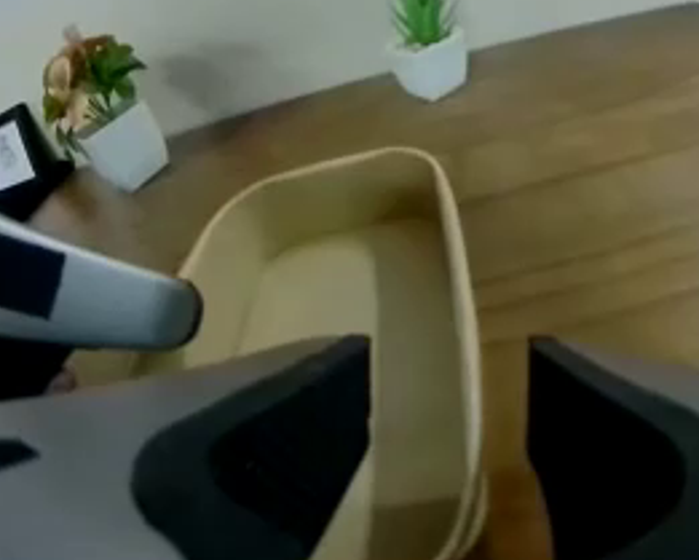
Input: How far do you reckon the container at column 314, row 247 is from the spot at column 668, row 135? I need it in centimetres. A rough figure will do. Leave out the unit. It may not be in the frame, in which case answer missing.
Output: 21
